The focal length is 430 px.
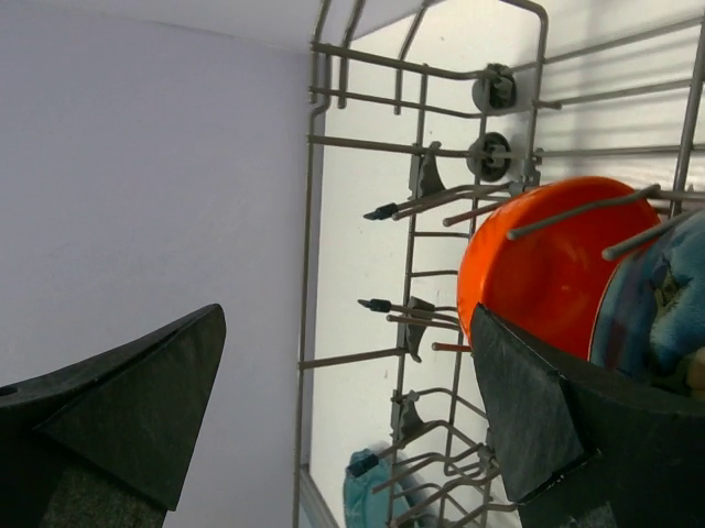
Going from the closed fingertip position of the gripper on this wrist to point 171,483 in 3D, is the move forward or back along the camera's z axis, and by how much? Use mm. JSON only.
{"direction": "back", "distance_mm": 41}

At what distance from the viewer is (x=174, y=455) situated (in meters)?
0.111

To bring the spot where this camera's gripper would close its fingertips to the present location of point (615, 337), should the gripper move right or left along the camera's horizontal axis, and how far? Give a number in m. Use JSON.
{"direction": "right", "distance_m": 0.083}

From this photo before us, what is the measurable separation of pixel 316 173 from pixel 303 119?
0.083 metres

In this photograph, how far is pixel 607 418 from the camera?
65mm

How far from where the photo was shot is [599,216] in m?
0.188

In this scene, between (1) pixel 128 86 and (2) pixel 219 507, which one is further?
(2) pixel 219 507

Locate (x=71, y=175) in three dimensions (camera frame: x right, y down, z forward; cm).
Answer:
(-36.8, -11.0, 54.3)

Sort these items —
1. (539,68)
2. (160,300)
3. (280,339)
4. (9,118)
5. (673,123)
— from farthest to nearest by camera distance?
(280,339) → (160,300) → (9,118) → (539,68) → (673,123)

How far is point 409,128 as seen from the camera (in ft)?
1.437

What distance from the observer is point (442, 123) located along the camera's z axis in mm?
391

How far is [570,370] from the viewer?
0.288 feet

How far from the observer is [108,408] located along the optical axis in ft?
0.270

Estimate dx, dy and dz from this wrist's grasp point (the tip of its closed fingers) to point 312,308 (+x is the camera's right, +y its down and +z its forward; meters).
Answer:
(-0.075, 0.059, 0.566)

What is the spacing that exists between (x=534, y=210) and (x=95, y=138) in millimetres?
567

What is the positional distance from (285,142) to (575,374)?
24.69 inches

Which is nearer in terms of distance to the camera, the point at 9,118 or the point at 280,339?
the point at 9,118

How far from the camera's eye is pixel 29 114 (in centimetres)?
51.1

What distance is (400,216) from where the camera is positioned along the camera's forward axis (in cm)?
28.9

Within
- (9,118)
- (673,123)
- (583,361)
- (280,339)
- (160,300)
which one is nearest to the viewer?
(583,361)

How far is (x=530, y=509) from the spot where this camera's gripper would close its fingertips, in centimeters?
7.8

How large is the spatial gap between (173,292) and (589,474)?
641 mm

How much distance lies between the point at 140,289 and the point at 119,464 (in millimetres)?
586

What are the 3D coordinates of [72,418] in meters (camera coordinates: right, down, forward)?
(-0.049, 0.026, 0.072)

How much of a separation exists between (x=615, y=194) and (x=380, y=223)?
326 mm

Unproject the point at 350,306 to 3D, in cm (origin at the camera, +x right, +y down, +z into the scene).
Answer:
(-1.4, 6.0, 58.2)

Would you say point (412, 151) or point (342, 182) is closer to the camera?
point (412, 151)
